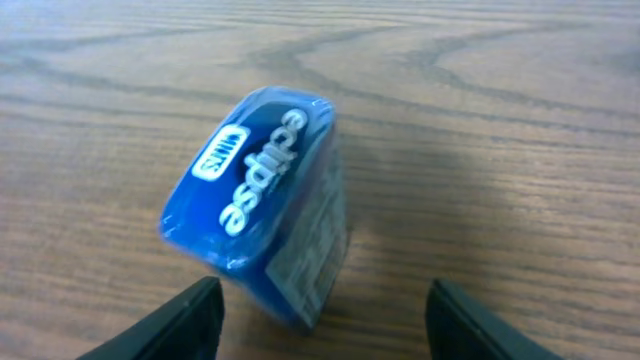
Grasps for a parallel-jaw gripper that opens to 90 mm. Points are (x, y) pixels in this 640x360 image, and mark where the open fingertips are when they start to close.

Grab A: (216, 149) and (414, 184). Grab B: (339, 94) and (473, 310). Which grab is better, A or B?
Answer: A

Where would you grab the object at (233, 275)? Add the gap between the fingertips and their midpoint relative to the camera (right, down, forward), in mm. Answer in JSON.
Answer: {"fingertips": [[140, 249], [414, 174]], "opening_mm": 79, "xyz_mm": [-12, 9, 90]}

